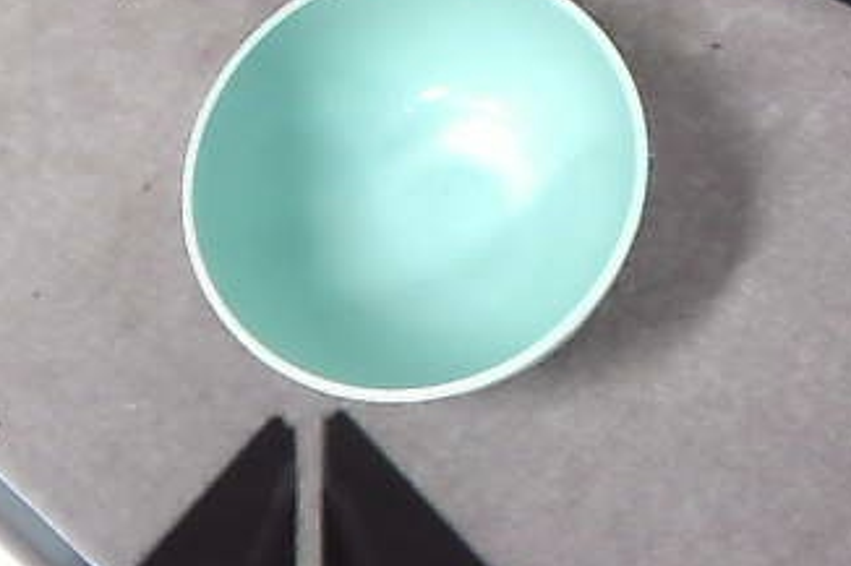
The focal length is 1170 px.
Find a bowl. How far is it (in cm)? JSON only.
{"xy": [418, 160], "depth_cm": 35.1}
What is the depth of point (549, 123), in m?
0.336
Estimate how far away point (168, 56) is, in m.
0.401
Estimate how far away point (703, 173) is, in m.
0.328
